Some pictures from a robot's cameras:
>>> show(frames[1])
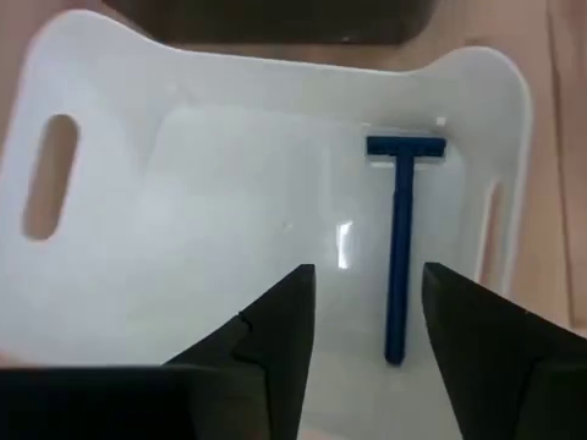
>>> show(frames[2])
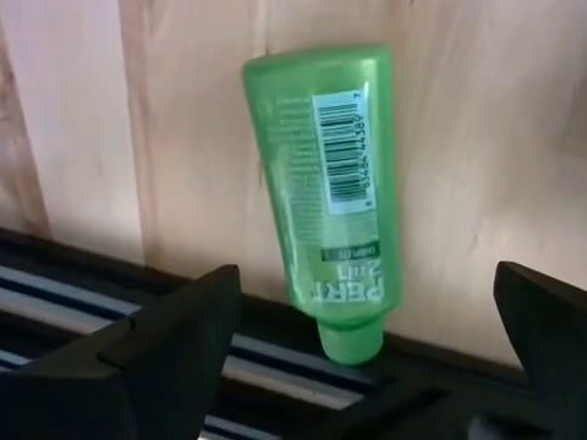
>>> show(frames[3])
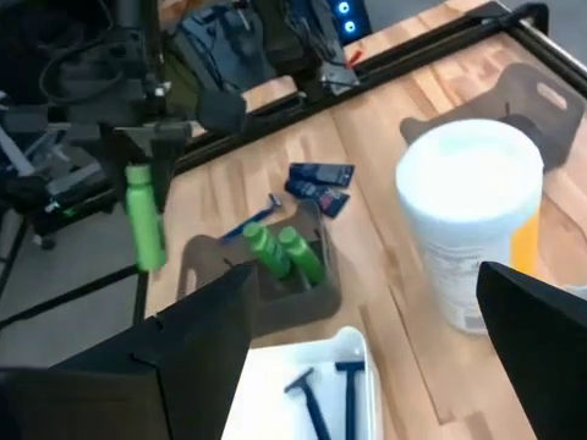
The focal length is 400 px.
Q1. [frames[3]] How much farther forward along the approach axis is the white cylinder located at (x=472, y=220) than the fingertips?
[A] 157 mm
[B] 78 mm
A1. A

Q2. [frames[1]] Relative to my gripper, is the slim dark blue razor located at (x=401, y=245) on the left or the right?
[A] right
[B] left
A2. A

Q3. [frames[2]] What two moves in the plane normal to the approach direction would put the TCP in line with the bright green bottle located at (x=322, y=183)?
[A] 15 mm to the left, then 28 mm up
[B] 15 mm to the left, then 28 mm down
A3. A

